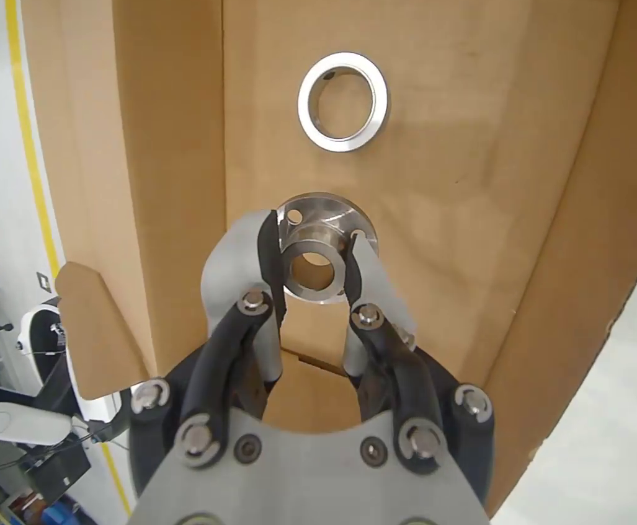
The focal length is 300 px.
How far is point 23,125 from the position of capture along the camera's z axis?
1.281m

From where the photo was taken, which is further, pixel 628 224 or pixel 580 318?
pixel 580 318

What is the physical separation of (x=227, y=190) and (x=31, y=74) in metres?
0.278

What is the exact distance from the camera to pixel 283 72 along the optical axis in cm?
16.6

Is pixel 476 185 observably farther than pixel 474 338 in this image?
No

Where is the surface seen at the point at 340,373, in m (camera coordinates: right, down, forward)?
(0.017, 0.086, 0.237)

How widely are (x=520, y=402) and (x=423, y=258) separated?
0.089 metres

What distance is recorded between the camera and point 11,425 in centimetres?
106.4

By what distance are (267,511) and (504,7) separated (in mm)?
197

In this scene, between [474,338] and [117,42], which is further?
[474,338]

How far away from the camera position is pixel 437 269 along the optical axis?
181 millimetres

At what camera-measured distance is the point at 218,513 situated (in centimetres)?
5.1

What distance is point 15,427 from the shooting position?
42.45 inches

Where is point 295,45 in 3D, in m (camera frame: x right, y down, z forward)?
(-0.013, -0.124, 0.158)

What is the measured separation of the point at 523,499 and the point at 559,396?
0.552 feet

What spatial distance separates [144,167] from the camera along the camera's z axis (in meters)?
0.158

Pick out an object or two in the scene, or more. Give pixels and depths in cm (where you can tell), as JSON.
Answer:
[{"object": "flanged metal bushing", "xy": [320, 250], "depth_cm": 12.0}, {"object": "metal ring", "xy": [342, 101]}]

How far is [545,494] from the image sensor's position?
217 millimetres
